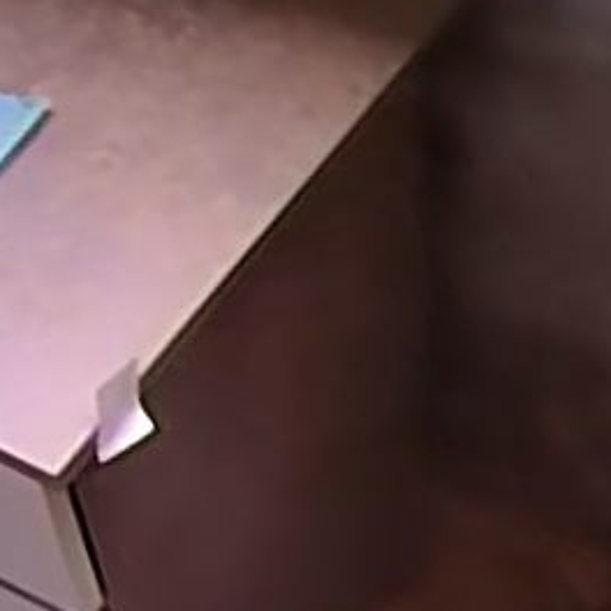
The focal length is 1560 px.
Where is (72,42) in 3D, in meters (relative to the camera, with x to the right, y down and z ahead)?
(-0.180, -0.205, 1.227)

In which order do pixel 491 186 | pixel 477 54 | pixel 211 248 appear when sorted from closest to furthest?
pixel 211 248, pixel 477 54, pixel 491 186

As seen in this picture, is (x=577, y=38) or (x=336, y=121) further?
(x=577, y=38)

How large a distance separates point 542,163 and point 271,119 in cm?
37.1

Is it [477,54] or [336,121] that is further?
[477,54]

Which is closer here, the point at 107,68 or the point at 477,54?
the point at 107,68

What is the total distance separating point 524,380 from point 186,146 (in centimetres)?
71.2

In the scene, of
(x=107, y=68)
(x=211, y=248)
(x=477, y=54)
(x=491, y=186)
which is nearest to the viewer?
(x=211, y=248)

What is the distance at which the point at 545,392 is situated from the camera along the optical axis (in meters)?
1.75

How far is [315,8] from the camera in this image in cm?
126.1

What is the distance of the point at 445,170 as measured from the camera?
1.49m

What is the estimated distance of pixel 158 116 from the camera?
46.32 inches

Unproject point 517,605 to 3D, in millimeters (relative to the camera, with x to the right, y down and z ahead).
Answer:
(261, 370, 1921)

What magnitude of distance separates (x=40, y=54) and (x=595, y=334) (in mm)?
717

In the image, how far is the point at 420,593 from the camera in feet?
6.38

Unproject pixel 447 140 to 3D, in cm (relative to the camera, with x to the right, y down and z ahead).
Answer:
(13.3, -15.5, 145.1)

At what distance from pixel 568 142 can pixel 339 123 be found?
0.33 meters

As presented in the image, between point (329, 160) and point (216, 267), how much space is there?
0.14m

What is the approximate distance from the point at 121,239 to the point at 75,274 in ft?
0.15

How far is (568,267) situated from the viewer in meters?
1.58

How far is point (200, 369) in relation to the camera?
1.11 m

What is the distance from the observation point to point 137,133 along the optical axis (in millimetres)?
1163

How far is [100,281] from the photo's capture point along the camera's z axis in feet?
3.46
